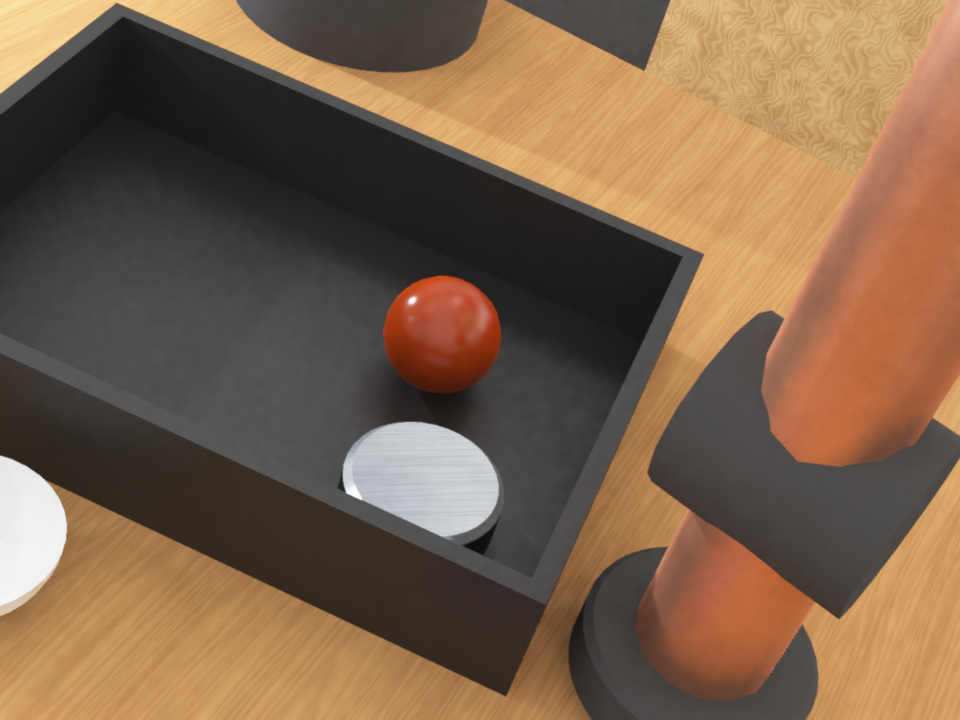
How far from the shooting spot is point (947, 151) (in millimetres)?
522

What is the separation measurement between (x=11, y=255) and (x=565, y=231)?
0.326m

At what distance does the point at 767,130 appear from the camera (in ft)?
5.868

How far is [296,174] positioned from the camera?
97.2 centimetres

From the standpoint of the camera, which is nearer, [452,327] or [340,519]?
[340,519]

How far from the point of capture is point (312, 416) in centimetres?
84.0

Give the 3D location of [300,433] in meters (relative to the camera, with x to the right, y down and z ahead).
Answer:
(-0.098, 0.040, 0.829)

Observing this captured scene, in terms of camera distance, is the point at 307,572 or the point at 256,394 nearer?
the point at 307,572

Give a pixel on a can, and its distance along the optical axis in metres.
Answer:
(427, 480), 0.779 metres

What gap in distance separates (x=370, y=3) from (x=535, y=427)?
1.181ft

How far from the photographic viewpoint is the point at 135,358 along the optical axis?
0.840m

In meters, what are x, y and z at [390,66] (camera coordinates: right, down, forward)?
(-0.065, -0.213, 1.103)

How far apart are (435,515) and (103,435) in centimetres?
16.7

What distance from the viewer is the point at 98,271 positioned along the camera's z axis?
34.75 inches

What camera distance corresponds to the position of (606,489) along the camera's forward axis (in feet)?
2.813

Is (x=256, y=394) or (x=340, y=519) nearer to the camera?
(x=340, y=519)

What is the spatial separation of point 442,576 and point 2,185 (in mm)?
378

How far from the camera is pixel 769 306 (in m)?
1.014
